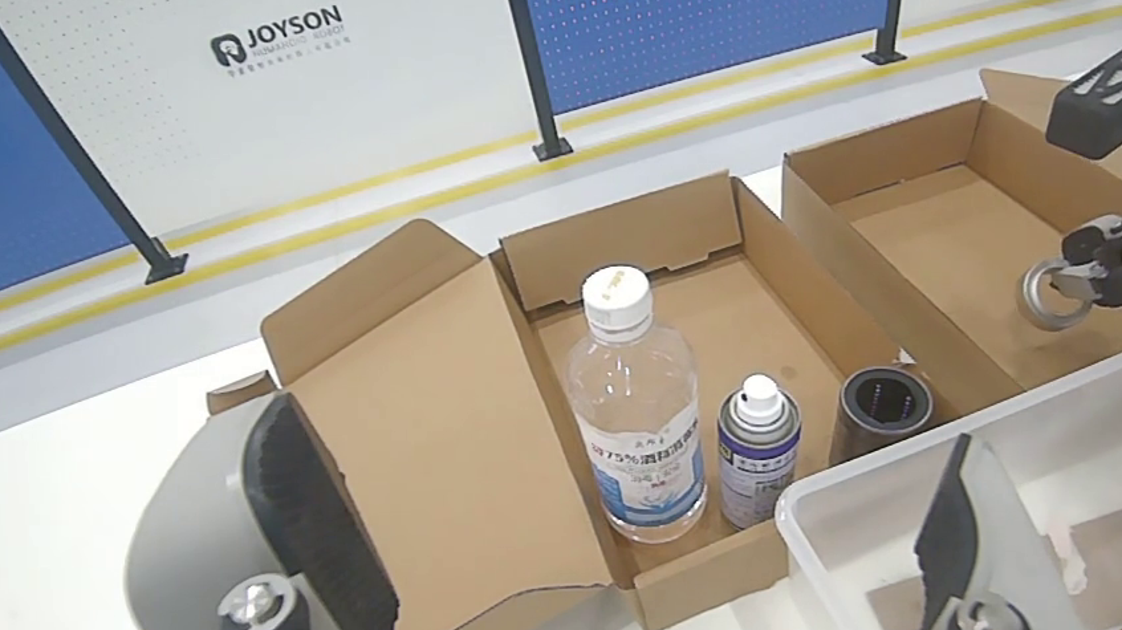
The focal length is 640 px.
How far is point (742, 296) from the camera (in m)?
0.534
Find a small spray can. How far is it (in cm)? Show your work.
Position in the image: (759, 422)
Edges: (719, 452), (797, 450)
Apparent span = √((797 − 719)² + (452 − 450)²) = 78 px
True span ≈ 4.1 cm
Depth = focal length × true span ÷ apparent span = 640 × 4.1 ÷ 78 = 33.6 cm
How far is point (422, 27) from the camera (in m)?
2.041
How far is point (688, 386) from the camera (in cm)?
31.9
